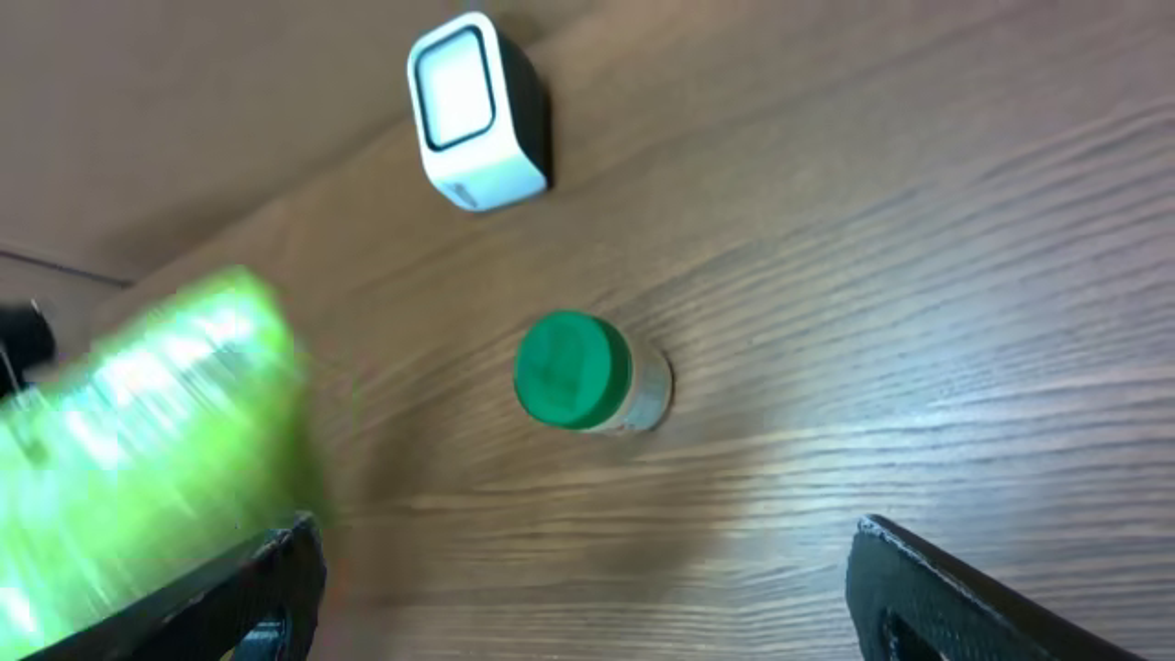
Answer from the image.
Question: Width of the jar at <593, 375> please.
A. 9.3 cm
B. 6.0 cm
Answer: B. 6.0 cm

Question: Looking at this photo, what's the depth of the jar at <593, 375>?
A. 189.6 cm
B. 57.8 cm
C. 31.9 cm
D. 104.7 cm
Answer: C. 31.9 cm

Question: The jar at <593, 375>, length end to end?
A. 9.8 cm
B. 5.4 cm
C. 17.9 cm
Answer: A. 9.8 cm

